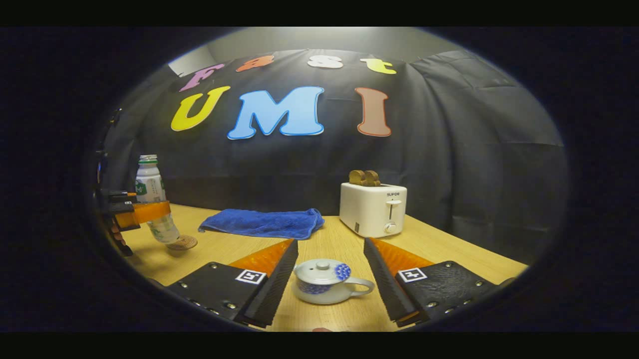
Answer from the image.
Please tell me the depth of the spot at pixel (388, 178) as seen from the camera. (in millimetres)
589 millimetres

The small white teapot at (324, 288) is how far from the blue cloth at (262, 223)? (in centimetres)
31.3 centimetres

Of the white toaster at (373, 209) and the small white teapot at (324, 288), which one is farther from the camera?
the white toaster

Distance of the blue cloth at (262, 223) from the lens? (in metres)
0.400 metres

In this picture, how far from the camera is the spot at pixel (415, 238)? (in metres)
0.349 metres

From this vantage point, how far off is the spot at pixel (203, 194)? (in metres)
0.531 metres

